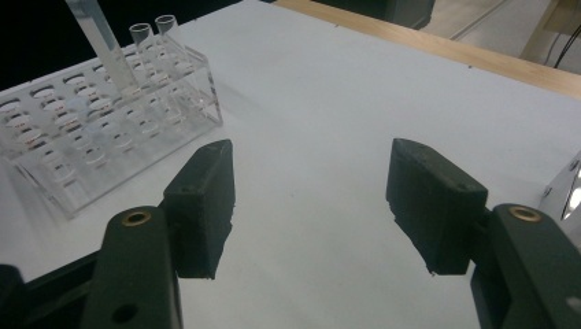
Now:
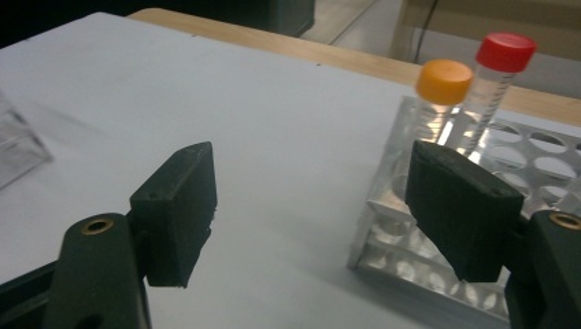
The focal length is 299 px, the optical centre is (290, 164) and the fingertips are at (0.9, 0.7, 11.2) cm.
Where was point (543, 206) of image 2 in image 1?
out of view
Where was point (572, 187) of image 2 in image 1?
out of view
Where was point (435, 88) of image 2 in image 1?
out of view
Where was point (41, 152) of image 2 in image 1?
[217, 117]
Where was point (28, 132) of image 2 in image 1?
[214, 98]
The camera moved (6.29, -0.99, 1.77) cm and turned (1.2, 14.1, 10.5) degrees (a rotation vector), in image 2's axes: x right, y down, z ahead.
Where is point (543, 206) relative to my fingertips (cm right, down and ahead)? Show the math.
Same point in image 1: out of view, so can't triangulate
Depth ≈ 14.2 cm
Right of the camera ≈ 12.2 cm
Down from the camera ≈ 2.0 cm
Offset = (right, down, depth) - fingertips = (12.2, 2.0, 14.2) - (0.9, 0.7, 11.2) = (11.3, 1.3, 3.0) cm
Is that point where the fingertips would close? no
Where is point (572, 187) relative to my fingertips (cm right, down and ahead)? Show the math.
Same point in image 1: out of view, so can't triangulate
Depth ≈ 14.9 cm
Right of the camera ≈ 14.2 cm
Down from the camera ≈ 1.1 cm
Offset = (right, down, depth) - fingertips = (14.2, 1.1, 14.9) - (0.9, 0.7, 11.2) = (13.3, 0.4, 3.7) cm
Is that point where the fingertips would close? no
